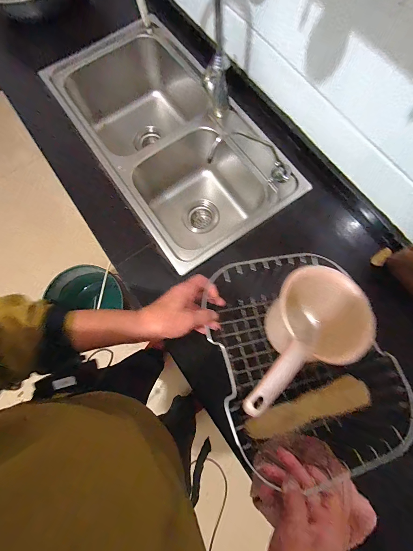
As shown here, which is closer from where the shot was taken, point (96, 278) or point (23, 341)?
point (23, 341)

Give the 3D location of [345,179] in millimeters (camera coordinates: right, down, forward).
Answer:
(335, -230, 659)

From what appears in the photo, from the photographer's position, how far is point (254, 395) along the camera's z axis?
1.160ft

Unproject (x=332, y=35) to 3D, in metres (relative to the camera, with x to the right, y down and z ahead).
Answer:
(0.221, -0.419, 0.479)

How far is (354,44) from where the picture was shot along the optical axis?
0.461 m

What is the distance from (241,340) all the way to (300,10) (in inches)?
24.60

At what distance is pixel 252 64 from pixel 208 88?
0.136 metres

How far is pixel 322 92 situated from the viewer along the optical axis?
0.560m

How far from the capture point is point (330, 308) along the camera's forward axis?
1.680 feet

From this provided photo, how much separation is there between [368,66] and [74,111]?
71.2cm

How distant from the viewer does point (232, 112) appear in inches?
28.69

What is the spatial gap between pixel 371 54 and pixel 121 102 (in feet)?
2.563

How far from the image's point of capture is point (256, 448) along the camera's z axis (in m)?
0.428

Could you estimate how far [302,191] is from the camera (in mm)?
652

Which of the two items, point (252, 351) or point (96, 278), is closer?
point (252, 351)

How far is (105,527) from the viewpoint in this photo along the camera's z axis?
0.209m

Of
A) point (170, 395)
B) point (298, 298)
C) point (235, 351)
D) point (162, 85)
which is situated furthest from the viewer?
point (170, 395)

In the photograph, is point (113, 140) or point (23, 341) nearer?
point (23, 341)

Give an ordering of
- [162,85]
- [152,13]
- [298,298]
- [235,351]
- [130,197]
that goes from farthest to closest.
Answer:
[162,85]
[152,13]
[130,197]
[298,298]
[235,351]

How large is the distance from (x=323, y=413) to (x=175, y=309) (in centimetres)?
31.1

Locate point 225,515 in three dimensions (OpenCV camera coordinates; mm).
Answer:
(48, 613, 701)

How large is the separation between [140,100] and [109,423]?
1040mm

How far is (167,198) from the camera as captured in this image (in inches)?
33.77
